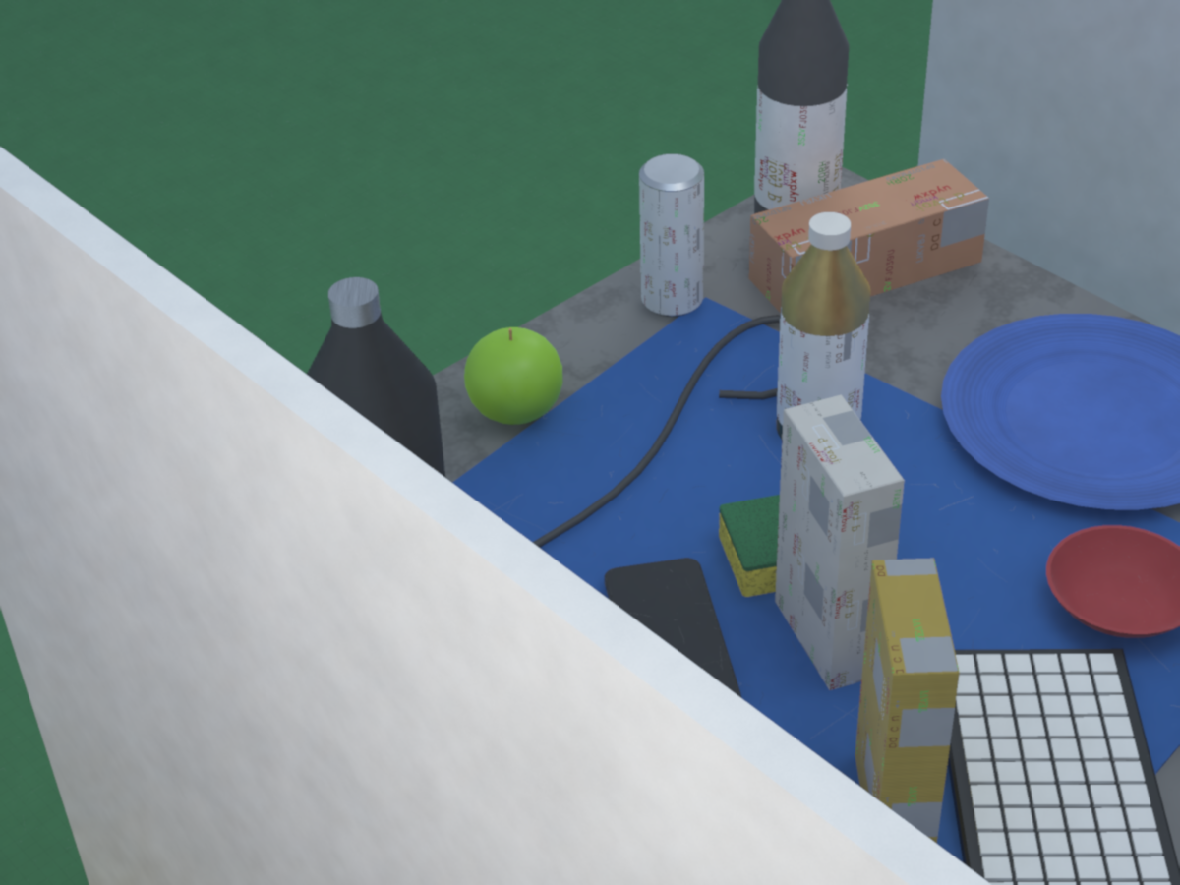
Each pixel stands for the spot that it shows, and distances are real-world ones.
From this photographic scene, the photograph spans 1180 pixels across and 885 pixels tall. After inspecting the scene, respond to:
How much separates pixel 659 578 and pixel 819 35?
49.7cm

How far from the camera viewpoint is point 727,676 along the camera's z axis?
1.337m

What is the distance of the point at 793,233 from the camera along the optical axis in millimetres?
1641

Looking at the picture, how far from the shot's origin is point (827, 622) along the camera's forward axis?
130.5 cm

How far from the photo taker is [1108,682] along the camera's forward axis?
1.310m

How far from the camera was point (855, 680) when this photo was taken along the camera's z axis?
133.7 centimetres

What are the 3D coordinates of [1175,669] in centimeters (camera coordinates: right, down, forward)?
(40.2, 15.6, 134.0)

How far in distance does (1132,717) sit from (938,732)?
220 millimetres

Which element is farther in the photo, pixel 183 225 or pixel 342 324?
pixel 183 225

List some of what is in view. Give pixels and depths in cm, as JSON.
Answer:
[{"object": "bowl", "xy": [1118, 580], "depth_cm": 140.2}]

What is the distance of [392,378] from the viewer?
1.193 m

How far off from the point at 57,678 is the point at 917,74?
2.475m

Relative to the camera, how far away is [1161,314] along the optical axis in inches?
72.89

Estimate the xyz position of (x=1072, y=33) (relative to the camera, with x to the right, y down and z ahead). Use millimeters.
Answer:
(439, -372, 1776)

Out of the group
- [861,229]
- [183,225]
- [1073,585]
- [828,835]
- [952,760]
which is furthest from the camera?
[183,225]

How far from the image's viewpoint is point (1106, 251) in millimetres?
1867

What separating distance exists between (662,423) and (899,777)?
46.9 cm

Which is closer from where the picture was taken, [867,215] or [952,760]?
[952,760]
